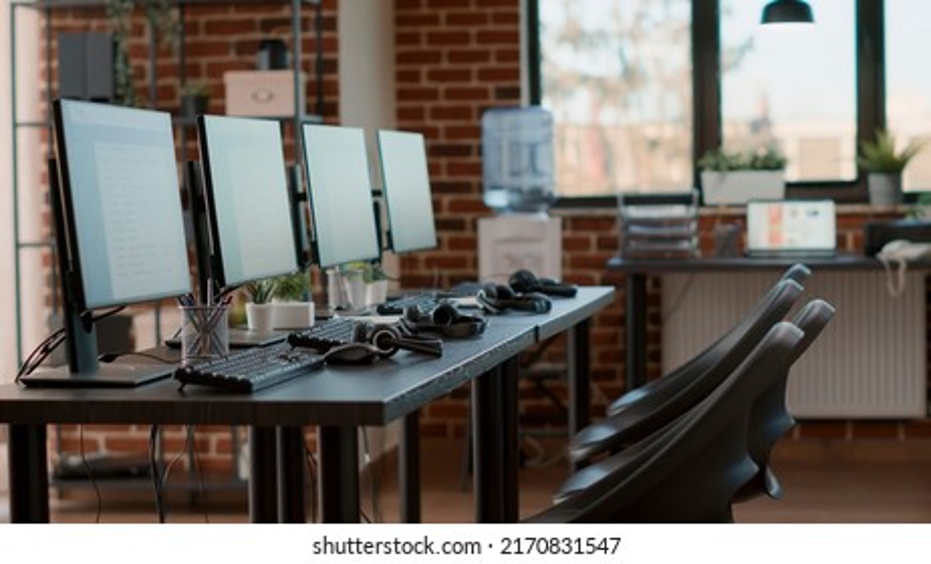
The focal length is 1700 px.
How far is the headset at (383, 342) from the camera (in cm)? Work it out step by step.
Edges: (323, 353), (443, 353)
True size ≈ 19.4 cm
Size in the image = 443 − 323 = 120 px
Depth = focal length × true size / size in the image = 1700 × 19.4 / 120 = 274.8 cm
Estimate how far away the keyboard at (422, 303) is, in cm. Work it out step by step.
Edges: (376, 308), (455, 296)
True size ≈ 20.0 cm
Size in the image = √((455 − 376)² + (308 − 296)²) = 80 px
Depth = focal length × true size / size in the image = 1700 × 20.0 / 80 = 425.0 cm
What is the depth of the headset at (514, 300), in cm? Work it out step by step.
Edges: (476, 297), (551, 299)
True size ≈ 17.7 cm
Size in the image = √((551 − 476)² + (299 − 297)²) = 75 px
Depth = focal length × true size / size in the image = 1700 × 17.7 / 75 = 401.2 cm
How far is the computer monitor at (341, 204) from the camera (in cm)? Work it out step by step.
Edges: (329, 125), (348, 263)
True size ≈ 33.2 cm
Size in the image = √((348 − 329)² + (263 − 125)²) = 139 px
Depth = focal length × true size / size in the image = 1700 × 33.2 / 139 = 406.0 cm
